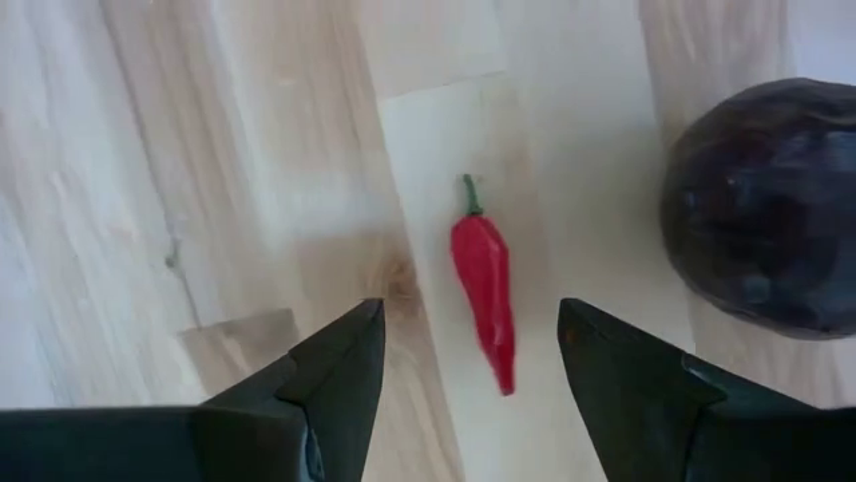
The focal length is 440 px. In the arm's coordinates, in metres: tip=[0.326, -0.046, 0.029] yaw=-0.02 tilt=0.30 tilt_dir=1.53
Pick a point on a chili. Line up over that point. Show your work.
Chili: pixel (484, 285)
Spot straight below the gripper: (464, 300)
Offset right in the picture ≈ 0.006 m
Offset up in the picture ≈ 0.005 m
Picture right, in the arm's axes = (cos(yaw), sin(yaw)) = (cos(-0.02), sin(-0.02)) = (1.000, -0.020)
Picture up, in the arm's axes = (-sin(yaw), cos(yaw)) = (0.020, 1.000)
Move = offset right * picture right + offset up * picture up = 0.006 * (1.000, -0.020) + 0.005 * (0.020, 1.000) = (0.006, 0.005) m
New position = tip + move = (0.326, -0.046) + (0.006, 0.005) = (0.332, -0.041) m
Distance to move = sqrt(0.006^2 + 0.005^2) = 0.008 m
Lined up before moving (within 0.02 m)? 0.008 < 0.02, so yes
